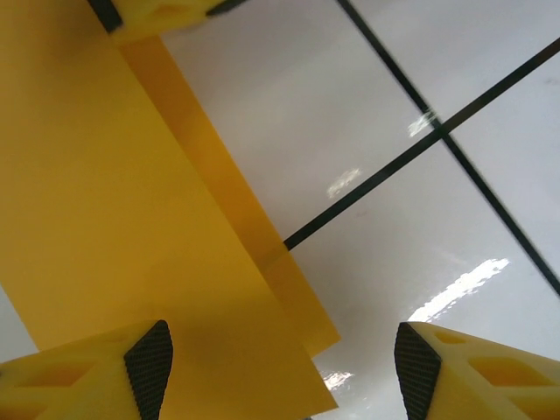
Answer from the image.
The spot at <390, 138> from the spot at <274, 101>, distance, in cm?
4.3 cm
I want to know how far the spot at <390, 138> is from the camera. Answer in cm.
12.2 cm
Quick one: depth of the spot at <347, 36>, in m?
0.122 m
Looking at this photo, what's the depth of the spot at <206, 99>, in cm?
12.4 cm
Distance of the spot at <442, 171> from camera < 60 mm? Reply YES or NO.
NO
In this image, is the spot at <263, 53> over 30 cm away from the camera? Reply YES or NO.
NO
